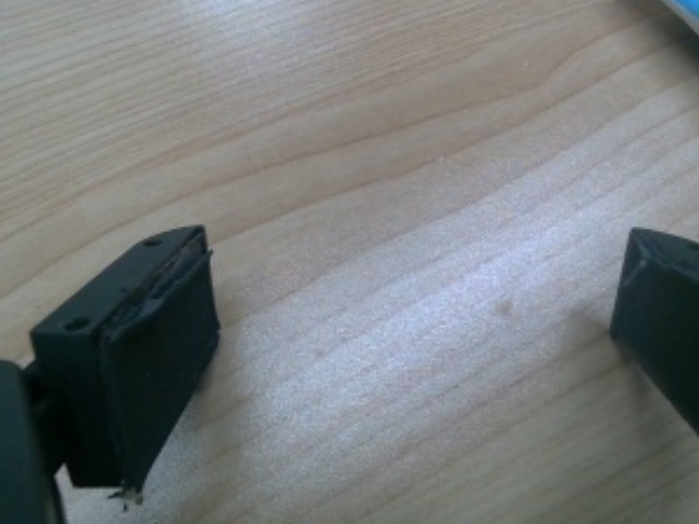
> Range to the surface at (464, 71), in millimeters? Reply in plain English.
The camera sees the surface at (464, 71) at a depth of 131 millimeters.
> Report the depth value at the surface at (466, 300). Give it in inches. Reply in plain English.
Along the camera's viewing axis, the surface at (466, 300) is 4.1 inches out.
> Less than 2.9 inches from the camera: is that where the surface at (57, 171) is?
no
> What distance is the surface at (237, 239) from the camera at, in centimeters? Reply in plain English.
From the lens, the surface at (237, 239) is about 11.3 centimeters away.
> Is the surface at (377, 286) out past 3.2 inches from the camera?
yes
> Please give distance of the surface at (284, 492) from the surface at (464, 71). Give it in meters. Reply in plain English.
A string stretched from the surface at (284, 492) to the surface at (464, 71) would measure 0.108 meters.
